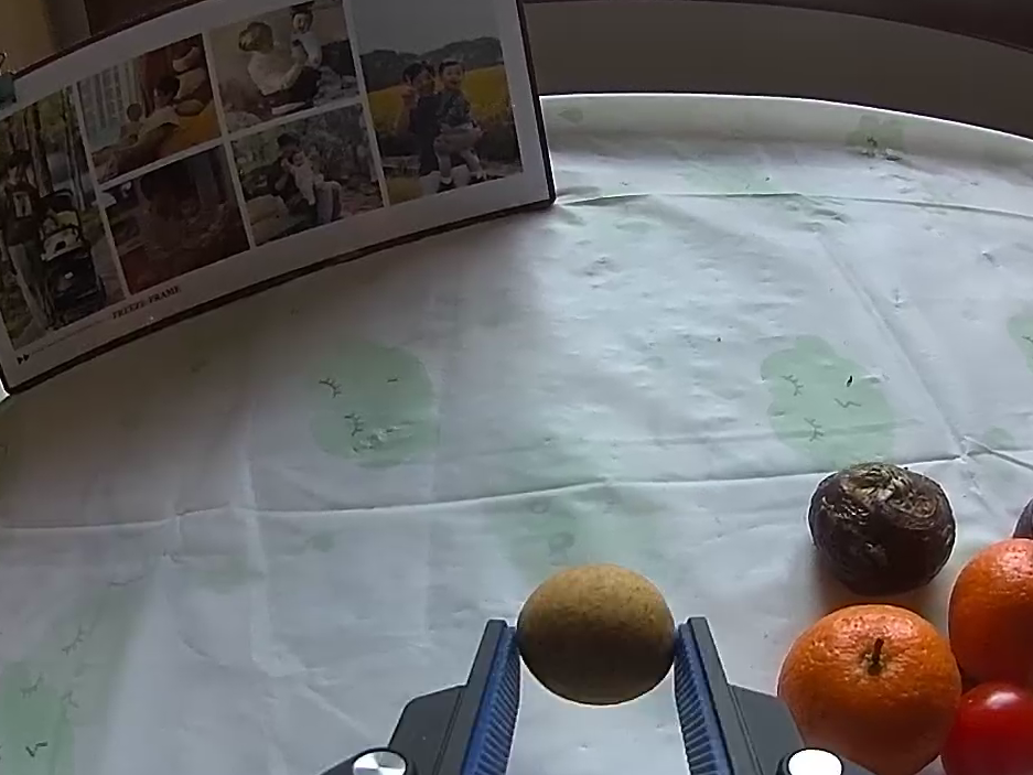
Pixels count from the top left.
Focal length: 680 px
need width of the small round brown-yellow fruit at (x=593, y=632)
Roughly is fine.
27 millimeters
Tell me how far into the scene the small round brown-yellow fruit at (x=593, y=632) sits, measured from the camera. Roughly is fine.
113 millimeters
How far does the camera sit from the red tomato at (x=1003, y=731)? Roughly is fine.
116 millimeters
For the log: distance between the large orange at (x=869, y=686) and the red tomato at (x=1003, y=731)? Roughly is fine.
36 millimeters
